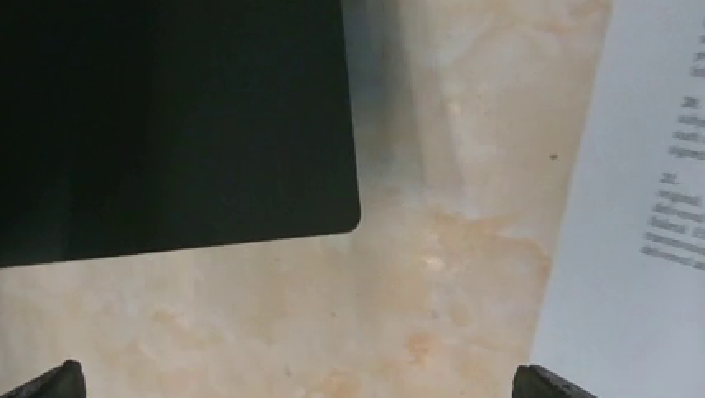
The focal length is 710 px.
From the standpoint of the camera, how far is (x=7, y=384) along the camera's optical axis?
484 mm

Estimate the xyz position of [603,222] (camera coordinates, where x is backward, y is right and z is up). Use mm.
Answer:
(-222, 77, -8)

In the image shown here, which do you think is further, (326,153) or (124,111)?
(326,153)

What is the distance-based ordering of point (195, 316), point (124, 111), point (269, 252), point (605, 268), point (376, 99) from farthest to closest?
point (195, 316), point (269, 252), point (376, 99), point (605, 268), point (124, 111)

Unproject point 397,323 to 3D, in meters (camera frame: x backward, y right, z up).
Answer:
(-0.273, 0.017, -0.048)

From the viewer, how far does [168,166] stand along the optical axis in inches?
8.06

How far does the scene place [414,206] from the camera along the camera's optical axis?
263 mm

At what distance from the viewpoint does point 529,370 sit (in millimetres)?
140

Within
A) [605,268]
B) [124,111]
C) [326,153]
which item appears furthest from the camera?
[326,153]

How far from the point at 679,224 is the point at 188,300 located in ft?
0.745

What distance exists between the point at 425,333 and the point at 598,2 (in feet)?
0.412

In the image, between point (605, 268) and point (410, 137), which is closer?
point (605, 268)

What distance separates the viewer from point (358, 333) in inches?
11.21

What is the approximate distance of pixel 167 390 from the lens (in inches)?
14.50

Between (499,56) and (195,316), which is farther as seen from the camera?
(195,316)

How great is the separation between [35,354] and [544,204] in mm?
362

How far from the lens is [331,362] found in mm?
296

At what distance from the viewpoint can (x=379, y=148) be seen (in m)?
0.270

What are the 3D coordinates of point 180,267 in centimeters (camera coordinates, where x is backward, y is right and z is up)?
(-34.9, -8.6, -3.4)

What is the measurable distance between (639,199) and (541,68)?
0.051 meters

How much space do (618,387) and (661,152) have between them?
74mm

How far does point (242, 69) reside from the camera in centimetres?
22.4

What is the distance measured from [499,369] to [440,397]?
1.14 inches
